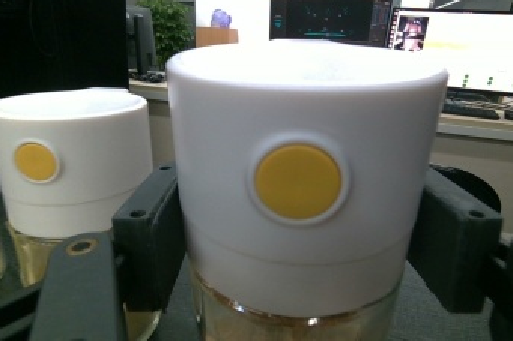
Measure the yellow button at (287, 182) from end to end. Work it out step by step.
Physical size ≈ 1.5 cm
Opposite edges: (254, 182), (340, 182)
Size in the image = 340 - 254 = 86 px
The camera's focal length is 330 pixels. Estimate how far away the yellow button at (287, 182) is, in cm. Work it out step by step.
Depth = focal length × physical size / size in the image = 330 × 1.5 / 86 = 5.8 cm
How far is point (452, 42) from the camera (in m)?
1.462
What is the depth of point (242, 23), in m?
4.451
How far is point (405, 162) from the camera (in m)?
0.061
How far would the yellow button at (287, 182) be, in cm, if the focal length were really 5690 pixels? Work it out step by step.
Depth = focal length × physical size / size in the image = 5690 × 1.5 / 86 = 99.2 cm
